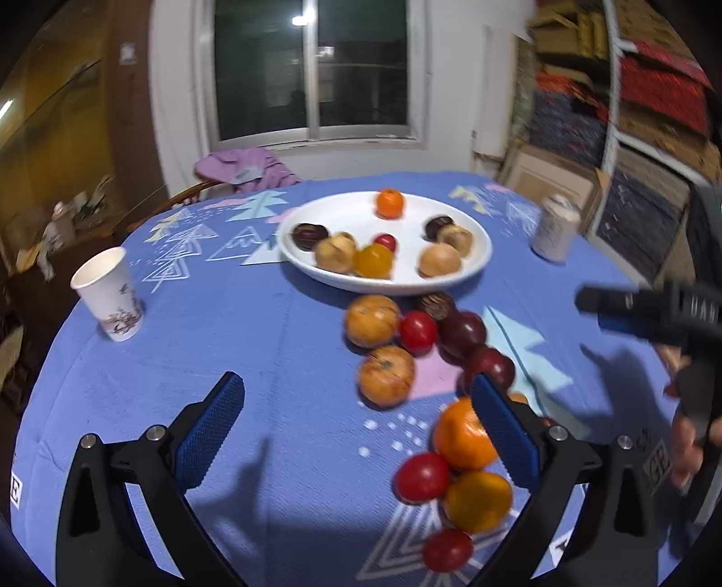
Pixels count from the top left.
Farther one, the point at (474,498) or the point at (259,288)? point at (259,288)
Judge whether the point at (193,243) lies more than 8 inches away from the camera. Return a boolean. True
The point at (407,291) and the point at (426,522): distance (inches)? 7.3
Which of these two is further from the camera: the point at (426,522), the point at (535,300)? point at (535,300)
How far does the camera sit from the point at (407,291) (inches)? 9.6
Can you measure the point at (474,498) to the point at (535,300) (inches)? 9.6
